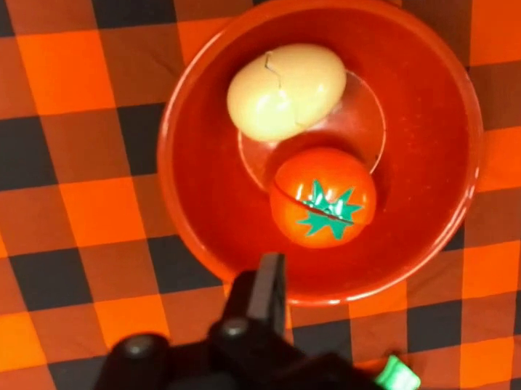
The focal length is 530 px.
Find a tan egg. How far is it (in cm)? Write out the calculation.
Location: (287, 91)
Edge pixels: (230, 118), (342, 63)
Apparent size = √((342 - 230)² + (118 - 63)²) = 125 px
Actual size ≈ 6.4 cm
Distance = focal length · actual size / apparent size = 530 · 6.4 / 125 = 27.1 cm
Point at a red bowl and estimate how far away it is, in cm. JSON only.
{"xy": [423, 119], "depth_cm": 29.5}
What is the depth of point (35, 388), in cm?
36.5
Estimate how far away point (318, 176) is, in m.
0.288
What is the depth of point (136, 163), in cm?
31.5
